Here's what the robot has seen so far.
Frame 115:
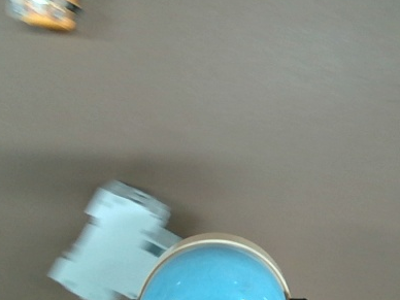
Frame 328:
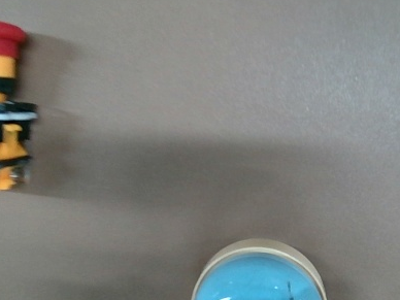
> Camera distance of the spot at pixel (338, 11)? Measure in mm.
175
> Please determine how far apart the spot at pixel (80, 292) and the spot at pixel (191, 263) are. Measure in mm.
61
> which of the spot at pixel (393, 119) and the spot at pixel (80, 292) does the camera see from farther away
spot at pixel (80, 292)
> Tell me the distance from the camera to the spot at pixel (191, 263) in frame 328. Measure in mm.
195
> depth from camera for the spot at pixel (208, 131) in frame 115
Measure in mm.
295
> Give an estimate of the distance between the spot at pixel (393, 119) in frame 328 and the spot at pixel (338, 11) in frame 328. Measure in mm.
54
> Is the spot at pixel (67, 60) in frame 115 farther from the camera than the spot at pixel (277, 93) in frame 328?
Yes.
